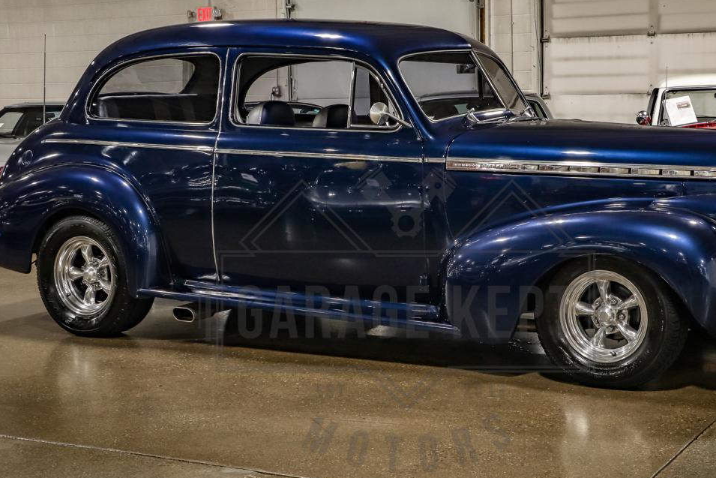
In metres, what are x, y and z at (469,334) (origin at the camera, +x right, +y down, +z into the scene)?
(0.54, 0.46, 5.00)

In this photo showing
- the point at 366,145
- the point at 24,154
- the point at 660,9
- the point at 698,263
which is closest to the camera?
the point at 698,263

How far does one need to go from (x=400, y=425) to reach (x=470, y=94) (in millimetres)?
2086

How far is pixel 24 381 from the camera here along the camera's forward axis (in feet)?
17.2

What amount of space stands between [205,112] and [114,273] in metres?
1.08

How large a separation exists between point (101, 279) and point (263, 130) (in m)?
1.41

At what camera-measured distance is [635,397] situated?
469cm

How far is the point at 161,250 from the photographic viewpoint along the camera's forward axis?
582 centimetres

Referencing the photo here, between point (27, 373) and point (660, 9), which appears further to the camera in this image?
point (660, 9)

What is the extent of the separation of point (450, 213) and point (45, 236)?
8.44ft

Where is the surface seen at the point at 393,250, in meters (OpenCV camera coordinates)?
(0.18, 0.06, 5.27)

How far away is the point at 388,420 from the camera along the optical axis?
14.6 ft

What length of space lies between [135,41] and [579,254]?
301 cm

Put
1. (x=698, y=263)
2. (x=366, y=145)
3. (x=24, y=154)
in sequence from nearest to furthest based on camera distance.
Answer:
(x=698, y=263) < (x=366, y=145) < (x=24, y=154)

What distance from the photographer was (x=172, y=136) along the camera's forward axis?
18.9 feet

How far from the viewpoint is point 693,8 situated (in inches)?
510

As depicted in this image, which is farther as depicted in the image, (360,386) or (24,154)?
(24,154)

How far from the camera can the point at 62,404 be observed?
15.8 feet

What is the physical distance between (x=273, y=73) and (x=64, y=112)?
4.28ft

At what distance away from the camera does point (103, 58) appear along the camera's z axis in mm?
6221

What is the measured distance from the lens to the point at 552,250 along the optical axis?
15.6ft

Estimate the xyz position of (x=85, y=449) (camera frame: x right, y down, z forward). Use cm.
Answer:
(-107, 83, 414)

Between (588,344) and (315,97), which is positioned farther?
(315,97)
